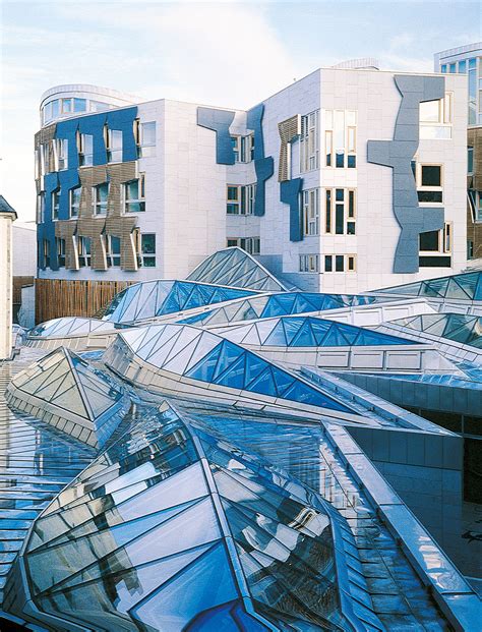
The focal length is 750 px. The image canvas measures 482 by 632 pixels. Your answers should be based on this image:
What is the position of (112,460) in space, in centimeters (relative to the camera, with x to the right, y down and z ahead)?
(-148, 166, 862)

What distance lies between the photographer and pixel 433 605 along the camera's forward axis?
5.84m

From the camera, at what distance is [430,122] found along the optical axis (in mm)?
34594

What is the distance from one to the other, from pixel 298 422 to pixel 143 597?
7.99 m

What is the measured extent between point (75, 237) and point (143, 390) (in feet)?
99.8

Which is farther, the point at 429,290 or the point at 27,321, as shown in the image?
the point at 27,321

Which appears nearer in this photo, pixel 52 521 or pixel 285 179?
pixel 52 521

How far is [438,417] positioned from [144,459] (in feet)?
31.5

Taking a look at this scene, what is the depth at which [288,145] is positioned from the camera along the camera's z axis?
3684 centimetres

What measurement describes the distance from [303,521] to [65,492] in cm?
258

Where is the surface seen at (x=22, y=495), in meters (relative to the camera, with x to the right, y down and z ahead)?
(-2.52, 2.07, 8.68)

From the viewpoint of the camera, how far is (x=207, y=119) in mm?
41281

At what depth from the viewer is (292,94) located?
119 feet

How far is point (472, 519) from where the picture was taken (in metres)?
15.2

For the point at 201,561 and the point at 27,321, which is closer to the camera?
the point at 201,561

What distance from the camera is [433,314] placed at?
76.3 ft

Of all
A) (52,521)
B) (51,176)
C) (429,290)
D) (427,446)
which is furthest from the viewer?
(51,176)

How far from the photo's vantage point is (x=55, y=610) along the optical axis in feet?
17.9

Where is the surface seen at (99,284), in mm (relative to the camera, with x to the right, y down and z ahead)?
(-8241, -1831, 43594)

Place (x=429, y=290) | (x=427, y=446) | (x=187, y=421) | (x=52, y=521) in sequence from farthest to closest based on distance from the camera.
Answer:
(x=429, y=290), (x=427, y=446), (x=187, y=421), (x=52, y=521)

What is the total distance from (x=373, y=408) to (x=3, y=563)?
27.4 ft

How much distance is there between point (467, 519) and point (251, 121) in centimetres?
3102

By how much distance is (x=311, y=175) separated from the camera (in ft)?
113
